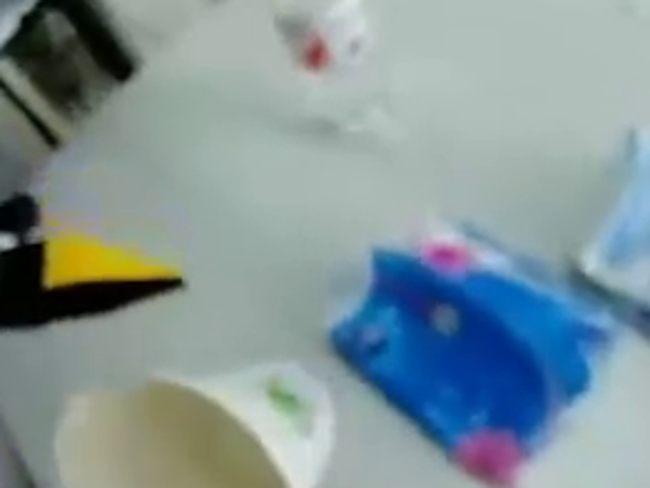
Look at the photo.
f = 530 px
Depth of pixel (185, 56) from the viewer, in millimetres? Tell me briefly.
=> Pixel (185, 56) appears at a camera distance of 554 millimetres.
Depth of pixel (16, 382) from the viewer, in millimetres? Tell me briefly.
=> Pixel (16, 382) appears at a camera distance of 358 millimetres.
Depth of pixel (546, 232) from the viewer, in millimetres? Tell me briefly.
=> Pixel (546, 232) appears at a camera distance of 297 millimetres.
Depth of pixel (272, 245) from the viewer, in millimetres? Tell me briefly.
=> Pixel (272, 245) appears at a camera distance of 355 millimetres.
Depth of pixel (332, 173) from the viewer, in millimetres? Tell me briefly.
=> Pixel (332, 173) appears at a camera distance of 376 millimetres.
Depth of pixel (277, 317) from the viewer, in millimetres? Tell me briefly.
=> Pixel (277, 317) appears at a camera distance of 321 millimetres.
